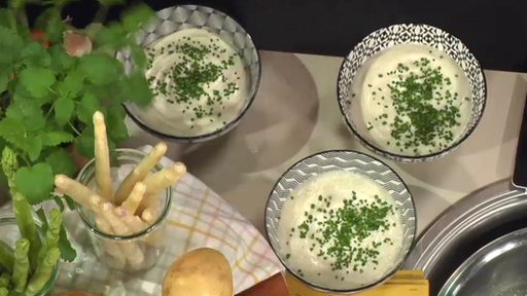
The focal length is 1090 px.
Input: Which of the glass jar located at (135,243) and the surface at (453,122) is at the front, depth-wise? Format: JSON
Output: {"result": "glass jar located at (135,243)"}
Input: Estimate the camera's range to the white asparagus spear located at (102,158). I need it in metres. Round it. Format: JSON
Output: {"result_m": 1.0}
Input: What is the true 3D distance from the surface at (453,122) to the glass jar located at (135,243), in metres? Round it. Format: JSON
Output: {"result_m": 0.4}
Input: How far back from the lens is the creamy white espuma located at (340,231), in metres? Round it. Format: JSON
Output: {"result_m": 1.3}
